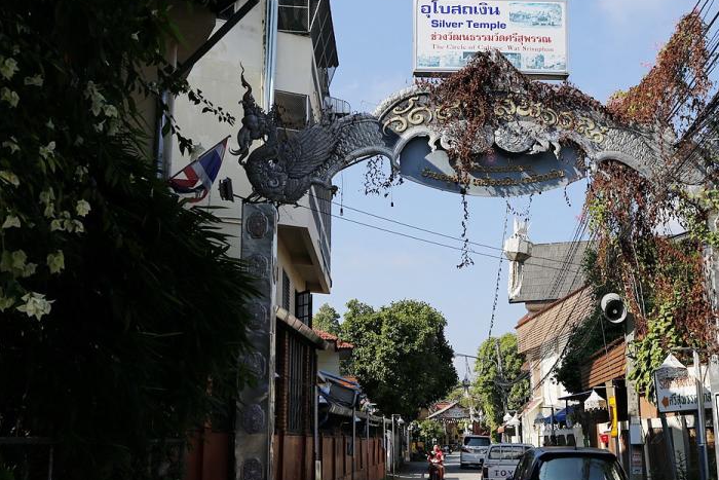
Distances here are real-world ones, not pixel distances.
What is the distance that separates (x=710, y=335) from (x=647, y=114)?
368cm

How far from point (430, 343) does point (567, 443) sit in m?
11.0

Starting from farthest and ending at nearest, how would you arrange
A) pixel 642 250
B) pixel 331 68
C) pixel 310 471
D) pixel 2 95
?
pixel 331 68 > pixel 310 471 > pixel 642 250 > pixel 2 95

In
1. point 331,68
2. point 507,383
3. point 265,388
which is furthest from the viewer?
point 507,383

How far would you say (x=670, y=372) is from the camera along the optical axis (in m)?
12.5

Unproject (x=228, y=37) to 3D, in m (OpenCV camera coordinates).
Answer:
(-3.10, -4.80, 20.00)

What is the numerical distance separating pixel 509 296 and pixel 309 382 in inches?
1637

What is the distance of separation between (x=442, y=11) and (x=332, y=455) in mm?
12143

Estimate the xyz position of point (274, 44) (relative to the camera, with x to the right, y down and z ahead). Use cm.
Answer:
(-205, -473, 2035)

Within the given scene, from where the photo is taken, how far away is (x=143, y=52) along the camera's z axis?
198 inches

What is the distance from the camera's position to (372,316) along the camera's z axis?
4700 cm

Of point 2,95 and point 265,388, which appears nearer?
point 2,95

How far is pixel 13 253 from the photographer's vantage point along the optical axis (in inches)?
148

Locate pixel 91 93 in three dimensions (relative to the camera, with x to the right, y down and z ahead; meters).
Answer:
(-1.47, -0.81, 4.66)

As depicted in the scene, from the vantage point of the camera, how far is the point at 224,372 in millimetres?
6866

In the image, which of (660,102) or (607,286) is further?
(607,286)

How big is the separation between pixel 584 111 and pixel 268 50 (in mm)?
9546

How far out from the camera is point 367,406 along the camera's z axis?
29546mm

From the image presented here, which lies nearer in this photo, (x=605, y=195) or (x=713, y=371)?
(x=713, y=371)

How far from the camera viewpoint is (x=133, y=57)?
506 centimetres

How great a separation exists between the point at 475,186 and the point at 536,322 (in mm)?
34034

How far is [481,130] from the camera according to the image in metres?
12.7

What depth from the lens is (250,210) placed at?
11.8 meters
